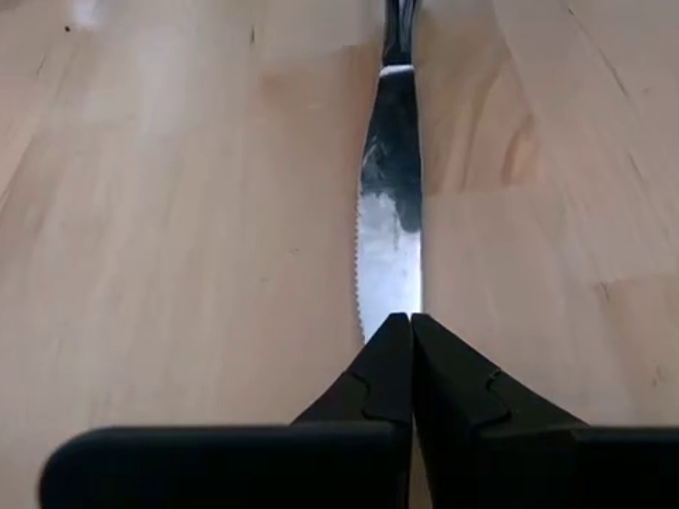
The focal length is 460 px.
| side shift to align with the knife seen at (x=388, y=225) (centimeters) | left 0.4 |
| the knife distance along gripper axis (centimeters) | 3.2 |
